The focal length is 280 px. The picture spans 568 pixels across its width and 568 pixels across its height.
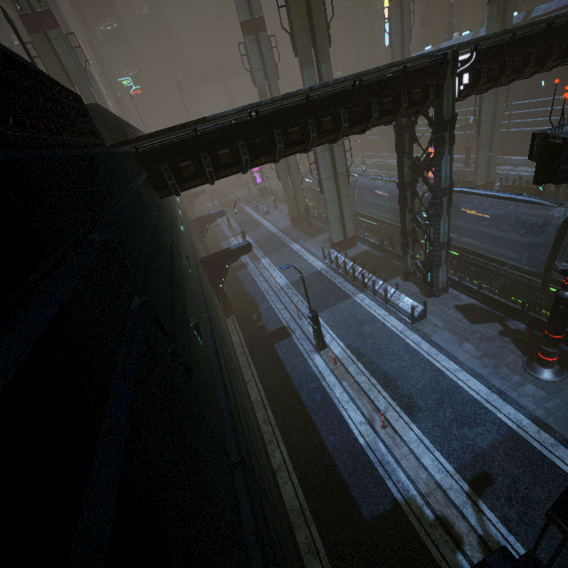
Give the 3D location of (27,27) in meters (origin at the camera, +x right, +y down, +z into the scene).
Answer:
(-18.63, -18.63, 20.59)

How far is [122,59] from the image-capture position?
237 ft

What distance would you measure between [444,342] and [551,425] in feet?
16.2

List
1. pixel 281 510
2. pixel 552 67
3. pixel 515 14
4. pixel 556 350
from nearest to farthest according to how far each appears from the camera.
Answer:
pixel 281 510 → pixel 556 350 → pixel 552 67 → pixel 515 14

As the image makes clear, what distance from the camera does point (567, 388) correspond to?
11016mm

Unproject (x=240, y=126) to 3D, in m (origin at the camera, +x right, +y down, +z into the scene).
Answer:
(-1.42, -5.19, 9.36)

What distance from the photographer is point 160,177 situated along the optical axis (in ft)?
30.8

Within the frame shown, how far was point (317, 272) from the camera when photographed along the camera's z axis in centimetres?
2359

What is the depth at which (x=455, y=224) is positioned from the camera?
19.3 meters

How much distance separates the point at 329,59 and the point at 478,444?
22643mm

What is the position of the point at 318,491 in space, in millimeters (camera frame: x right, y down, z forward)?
(1233, 7479, 10250)

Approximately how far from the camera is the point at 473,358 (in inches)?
518

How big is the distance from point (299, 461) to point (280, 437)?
134 centimetres

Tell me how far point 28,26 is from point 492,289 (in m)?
36.1

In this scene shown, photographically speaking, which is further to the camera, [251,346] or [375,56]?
[375,56]

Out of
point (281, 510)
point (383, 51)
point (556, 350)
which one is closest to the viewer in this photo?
point (281, 510)

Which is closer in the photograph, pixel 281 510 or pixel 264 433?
pixel 281 510

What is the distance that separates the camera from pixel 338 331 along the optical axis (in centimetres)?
1695

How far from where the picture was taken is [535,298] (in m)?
13.8

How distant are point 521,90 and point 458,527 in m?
43.1

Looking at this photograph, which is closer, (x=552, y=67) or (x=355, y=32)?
(x=552, y=67)

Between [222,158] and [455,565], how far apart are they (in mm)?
14097

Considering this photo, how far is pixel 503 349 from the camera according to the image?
13.1 meters
